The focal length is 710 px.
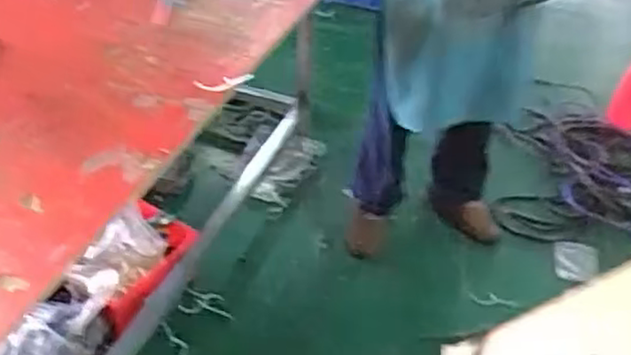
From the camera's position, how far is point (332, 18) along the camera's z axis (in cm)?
288.2

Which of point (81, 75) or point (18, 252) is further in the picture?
point (81, 75)

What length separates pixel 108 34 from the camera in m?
1.389

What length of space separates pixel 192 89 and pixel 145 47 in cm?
16.9

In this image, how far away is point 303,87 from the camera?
97.49 inches

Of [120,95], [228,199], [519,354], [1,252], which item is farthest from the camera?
[228,199]

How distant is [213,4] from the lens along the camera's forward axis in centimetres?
149.9

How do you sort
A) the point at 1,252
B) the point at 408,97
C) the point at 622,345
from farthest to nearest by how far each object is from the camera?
1. the point at 408,97
2. the point at 1,252
3. the point at 622,345

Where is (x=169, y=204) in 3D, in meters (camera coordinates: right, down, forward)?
(-0.461, 0.083, 2.207)

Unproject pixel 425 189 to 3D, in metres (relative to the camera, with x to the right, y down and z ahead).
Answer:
(0.319, 0.028, 2.175)

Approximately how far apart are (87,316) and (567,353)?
1272mm

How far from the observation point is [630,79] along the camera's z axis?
103.76 inches

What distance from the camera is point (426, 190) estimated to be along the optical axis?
7.142 ft

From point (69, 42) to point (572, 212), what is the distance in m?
1.606

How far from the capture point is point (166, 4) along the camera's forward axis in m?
1.465

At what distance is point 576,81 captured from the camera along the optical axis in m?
2.786

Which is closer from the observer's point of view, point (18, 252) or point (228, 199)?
point (18, 252)

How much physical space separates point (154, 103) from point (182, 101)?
0.049m

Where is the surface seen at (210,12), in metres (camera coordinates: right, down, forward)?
(-0.227, -0.356, 1.479)

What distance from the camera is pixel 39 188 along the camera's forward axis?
1.027 metres

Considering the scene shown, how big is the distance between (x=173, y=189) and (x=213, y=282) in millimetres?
463

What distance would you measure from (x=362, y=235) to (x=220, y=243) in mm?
414

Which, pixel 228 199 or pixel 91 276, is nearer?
pixel 91 276
